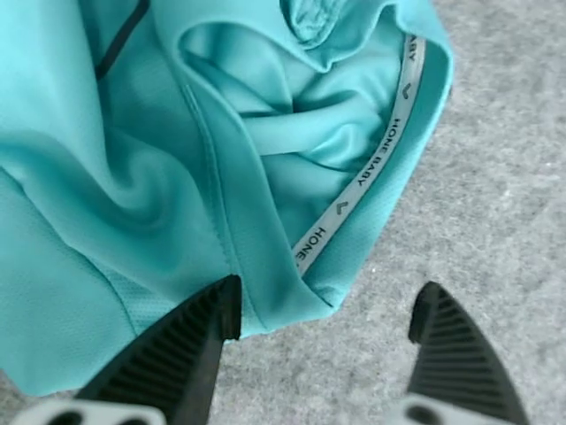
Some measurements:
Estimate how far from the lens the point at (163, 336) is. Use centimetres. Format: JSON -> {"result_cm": 9.6}
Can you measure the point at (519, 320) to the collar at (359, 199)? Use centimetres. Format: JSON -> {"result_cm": 7.6}
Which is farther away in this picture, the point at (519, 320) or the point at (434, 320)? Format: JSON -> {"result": "point at (519, 320)"}
